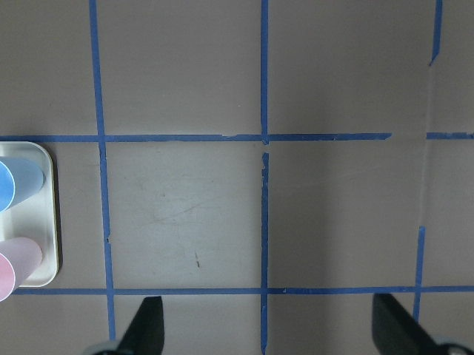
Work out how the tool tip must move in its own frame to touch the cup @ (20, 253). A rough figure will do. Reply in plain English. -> Move 32 centimeters to the left, 8 centimeters down and 30 centimeters forward.
